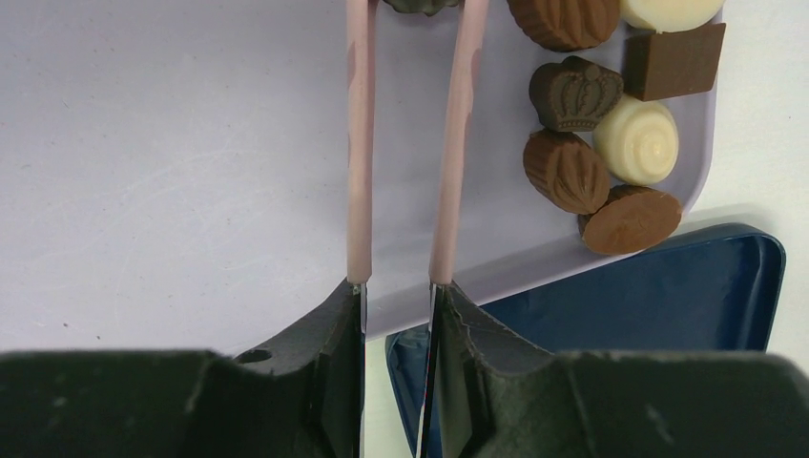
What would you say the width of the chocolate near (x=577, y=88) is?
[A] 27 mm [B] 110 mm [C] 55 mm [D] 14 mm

A

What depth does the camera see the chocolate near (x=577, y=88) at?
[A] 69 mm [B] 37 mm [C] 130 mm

C

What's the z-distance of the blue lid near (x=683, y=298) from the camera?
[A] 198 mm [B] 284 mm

A

